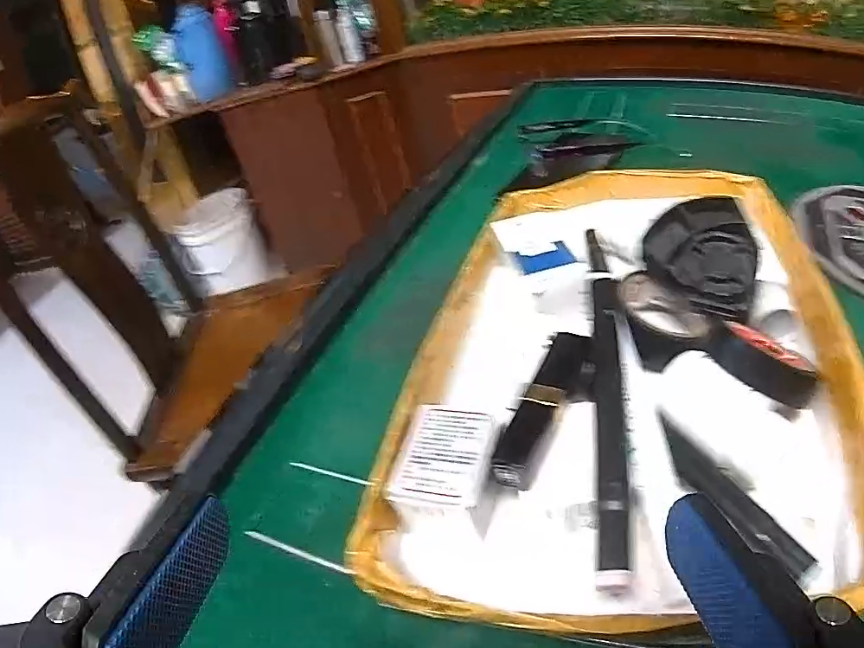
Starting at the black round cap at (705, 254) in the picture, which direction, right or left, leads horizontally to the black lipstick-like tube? left
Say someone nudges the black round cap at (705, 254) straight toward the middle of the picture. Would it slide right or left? left
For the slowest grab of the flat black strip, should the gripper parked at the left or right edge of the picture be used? left
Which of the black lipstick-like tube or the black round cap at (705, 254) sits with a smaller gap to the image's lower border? the black lipstick-like tube
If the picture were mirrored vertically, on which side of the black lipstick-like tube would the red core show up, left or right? right
